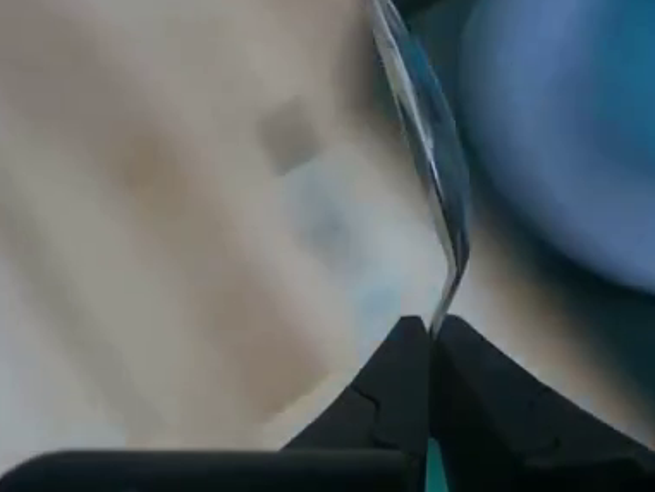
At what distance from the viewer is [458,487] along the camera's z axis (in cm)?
8.3

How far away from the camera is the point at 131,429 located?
287 mm

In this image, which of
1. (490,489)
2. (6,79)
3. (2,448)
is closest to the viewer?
(490,489)

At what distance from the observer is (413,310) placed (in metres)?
0.30

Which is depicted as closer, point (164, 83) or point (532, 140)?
point (532, 140)

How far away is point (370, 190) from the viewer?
0.32m

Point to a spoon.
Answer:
(415, 100)

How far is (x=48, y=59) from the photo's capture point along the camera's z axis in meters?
0.34

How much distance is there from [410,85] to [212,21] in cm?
26.4

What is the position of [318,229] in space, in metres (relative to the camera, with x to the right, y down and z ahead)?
(-0.004, -0.009, 0.313)

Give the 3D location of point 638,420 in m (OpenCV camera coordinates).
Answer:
(0.168, 0.094, 0.288)

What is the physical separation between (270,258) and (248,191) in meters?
0.04

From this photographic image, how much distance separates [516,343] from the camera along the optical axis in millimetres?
298

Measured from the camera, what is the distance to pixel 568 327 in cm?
30.0

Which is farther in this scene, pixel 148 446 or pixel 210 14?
pixel 210 14

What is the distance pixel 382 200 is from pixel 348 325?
73 mm

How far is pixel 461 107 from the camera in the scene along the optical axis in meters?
0.33

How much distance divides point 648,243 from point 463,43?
6.26 inches
